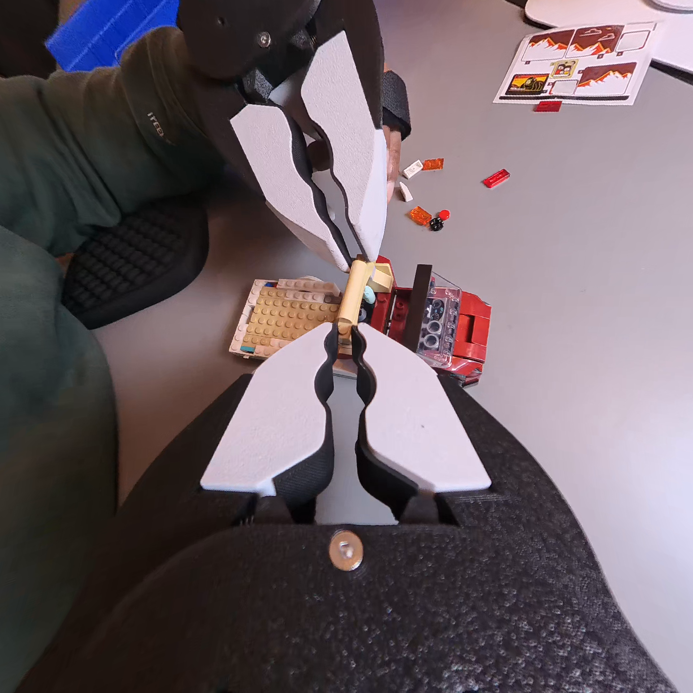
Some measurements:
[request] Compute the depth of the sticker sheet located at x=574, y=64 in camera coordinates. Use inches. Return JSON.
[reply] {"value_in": 9.4}
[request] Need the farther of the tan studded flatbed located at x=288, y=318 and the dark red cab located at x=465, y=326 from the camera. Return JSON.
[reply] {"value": "tan studded flatbed"}
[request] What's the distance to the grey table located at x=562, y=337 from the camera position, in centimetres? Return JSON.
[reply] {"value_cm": 17.7}
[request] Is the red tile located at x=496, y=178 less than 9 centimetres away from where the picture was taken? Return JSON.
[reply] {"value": false}
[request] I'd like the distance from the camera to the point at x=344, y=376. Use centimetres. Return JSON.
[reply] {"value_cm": 20.9}
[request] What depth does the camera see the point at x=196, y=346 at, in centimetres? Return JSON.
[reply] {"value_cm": 26.4}
